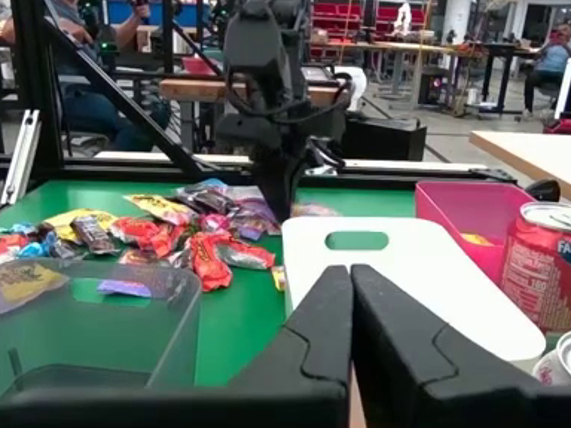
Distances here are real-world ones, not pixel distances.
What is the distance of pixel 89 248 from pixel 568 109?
13.560 ft

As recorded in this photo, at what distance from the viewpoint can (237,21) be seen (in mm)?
500

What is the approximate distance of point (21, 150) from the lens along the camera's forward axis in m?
0.686

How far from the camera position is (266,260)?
504 mm

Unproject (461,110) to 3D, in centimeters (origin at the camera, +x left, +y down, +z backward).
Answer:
(-164.5, -96.4, -446.6)

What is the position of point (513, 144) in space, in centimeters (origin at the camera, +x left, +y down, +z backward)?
(-48.9, -14.8, -102.2)

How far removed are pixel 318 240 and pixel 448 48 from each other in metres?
4.585

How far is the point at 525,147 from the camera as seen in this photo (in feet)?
3.254

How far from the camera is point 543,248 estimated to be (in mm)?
311

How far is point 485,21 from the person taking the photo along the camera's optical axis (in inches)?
175.27

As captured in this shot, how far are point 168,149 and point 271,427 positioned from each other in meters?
0.752

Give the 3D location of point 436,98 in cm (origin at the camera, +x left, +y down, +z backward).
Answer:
(-145.9, -111.2, -463.0)

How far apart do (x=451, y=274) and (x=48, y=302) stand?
29.1cm

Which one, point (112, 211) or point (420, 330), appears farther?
point (112, 211)

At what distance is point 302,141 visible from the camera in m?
0.574

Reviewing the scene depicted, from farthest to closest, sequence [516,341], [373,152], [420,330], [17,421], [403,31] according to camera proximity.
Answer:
[403,31] → [373,152] → [516,341] → [420,330] → [17,421]

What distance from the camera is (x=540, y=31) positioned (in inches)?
175.88

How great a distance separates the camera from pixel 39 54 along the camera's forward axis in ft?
2.281

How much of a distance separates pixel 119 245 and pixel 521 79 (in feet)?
16.330

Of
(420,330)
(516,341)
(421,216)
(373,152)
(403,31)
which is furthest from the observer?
(403,31)

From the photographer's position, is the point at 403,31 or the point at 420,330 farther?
the point at 403,31

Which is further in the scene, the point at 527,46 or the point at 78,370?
the point at 527,46

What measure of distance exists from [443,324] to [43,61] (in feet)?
2.504
